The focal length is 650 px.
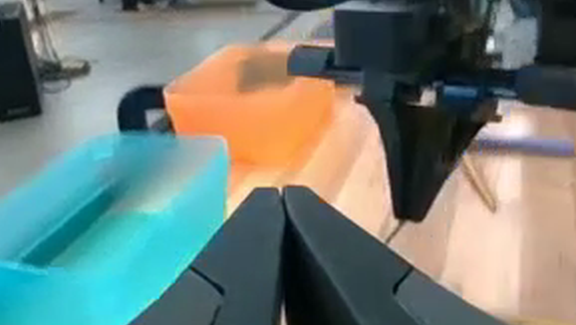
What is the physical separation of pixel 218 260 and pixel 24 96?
150.42 inches

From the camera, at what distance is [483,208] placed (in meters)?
0.493

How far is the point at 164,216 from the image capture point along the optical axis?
39.1 cm

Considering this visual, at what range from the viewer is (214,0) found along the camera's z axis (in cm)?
534.3

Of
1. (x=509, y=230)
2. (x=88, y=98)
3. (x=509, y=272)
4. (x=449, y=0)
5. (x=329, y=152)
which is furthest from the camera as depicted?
(x=88, y=98)

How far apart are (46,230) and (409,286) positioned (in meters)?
0.436

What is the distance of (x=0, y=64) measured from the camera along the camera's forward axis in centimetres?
347.8

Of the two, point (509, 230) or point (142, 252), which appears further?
point (509, 230)

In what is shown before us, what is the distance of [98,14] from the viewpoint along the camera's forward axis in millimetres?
5406

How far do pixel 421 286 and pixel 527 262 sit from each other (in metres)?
0.383

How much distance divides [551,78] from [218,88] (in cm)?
43.2

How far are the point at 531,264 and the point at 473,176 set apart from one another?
0.400 feet

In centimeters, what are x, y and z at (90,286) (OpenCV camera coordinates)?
(-10.5, 6.5, 33.9)

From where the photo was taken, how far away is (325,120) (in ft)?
2.237

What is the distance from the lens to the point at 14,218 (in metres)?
0.431

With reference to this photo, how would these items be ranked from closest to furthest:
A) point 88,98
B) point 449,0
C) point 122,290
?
point 449,0 < point 122,290 < point 88,98

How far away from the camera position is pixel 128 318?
0.370 metres

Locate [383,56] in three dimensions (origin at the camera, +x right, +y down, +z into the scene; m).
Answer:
(0.049, -0.055, 0.337)

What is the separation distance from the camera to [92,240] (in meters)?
0.494

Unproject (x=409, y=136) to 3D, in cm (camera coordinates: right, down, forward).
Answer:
(7.0, -1.6, 38.5)

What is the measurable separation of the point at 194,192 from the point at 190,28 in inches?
180.45

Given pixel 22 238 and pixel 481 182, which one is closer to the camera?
pixel 22 238
